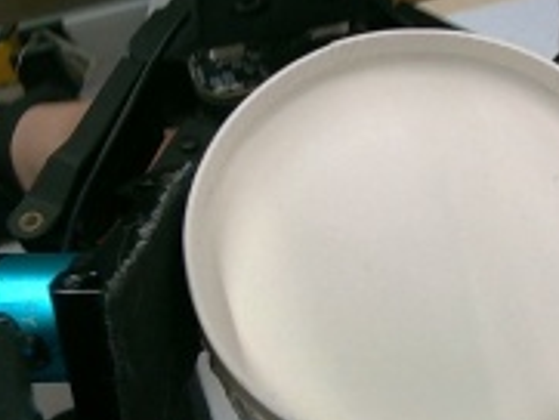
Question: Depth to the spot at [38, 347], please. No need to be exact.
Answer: Estimated at 9 cm.

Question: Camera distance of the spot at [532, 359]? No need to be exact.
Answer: The depth is 8 cm.

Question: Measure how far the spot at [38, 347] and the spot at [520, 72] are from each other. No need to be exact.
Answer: It comes to 8 cm.

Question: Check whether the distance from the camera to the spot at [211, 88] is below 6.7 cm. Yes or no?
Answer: No

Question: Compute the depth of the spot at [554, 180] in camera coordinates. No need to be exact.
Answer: Depth: 9 cm.

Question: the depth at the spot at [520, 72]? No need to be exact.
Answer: 10 cm from the camera.

